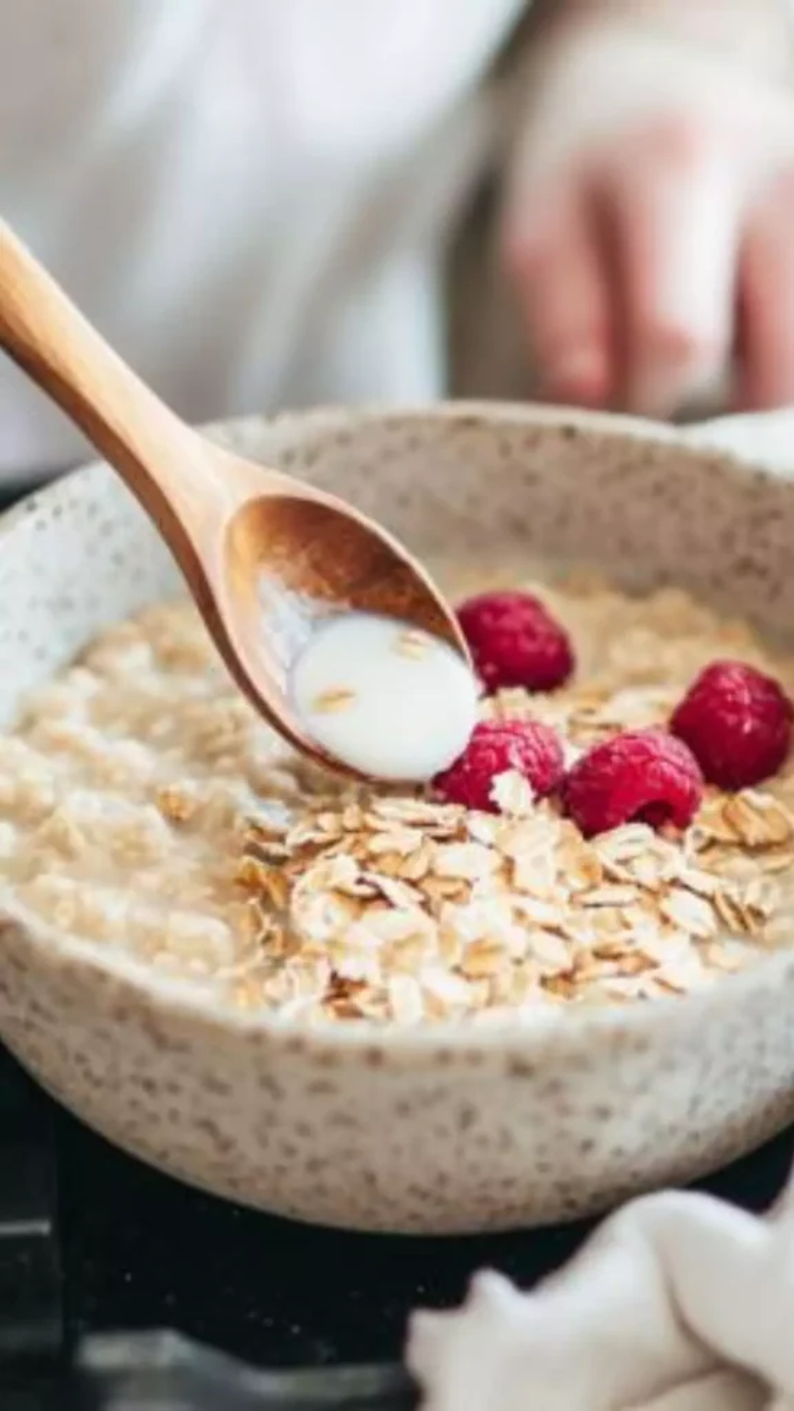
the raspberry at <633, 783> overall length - 0.022 m
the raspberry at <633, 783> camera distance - 0.657 m
